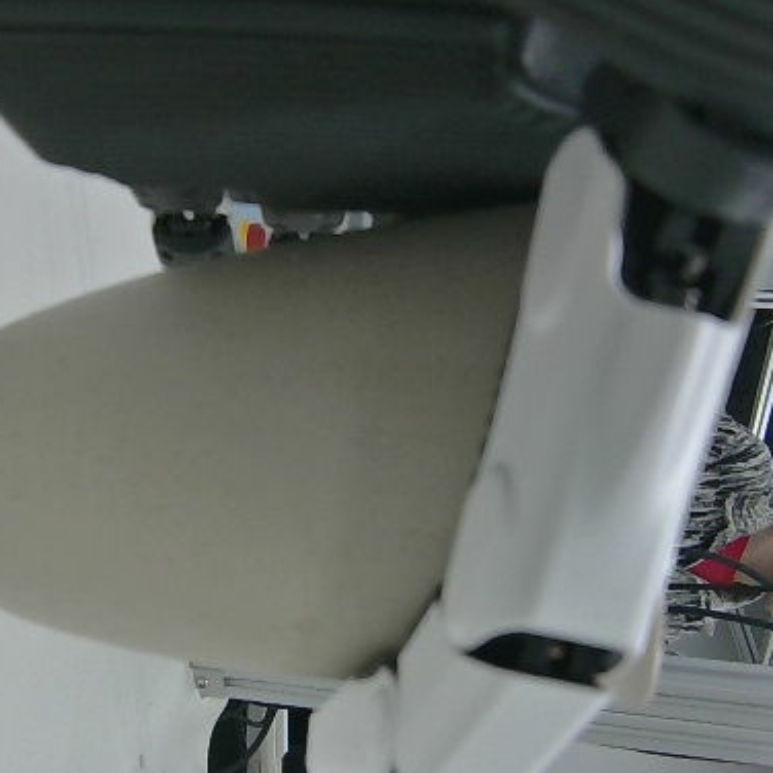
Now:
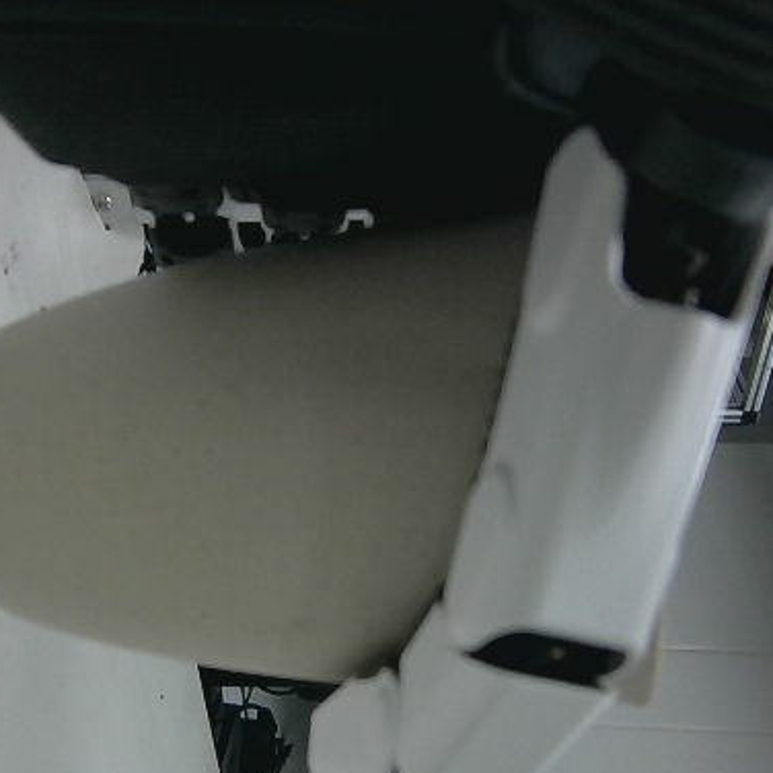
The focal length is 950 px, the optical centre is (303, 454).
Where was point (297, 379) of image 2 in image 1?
moved
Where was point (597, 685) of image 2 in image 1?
on the gripper
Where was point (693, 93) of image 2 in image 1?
on the gripper
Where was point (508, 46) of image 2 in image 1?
on the gripper
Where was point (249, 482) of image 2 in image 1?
moved
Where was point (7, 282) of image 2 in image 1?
out of view
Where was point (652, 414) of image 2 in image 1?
moved
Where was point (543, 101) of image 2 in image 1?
on the gripper
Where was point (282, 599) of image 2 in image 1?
moved
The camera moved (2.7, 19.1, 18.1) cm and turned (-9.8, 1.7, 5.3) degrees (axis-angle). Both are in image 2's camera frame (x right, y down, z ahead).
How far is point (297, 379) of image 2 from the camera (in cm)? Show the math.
Match in image 1: it moved, so can't triangulate
Depth ~ 11.3 cm
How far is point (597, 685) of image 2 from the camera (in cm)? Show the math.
Match in image 1: it moves with the camera, so can't triangulate
Depth ~ 9.0 cm
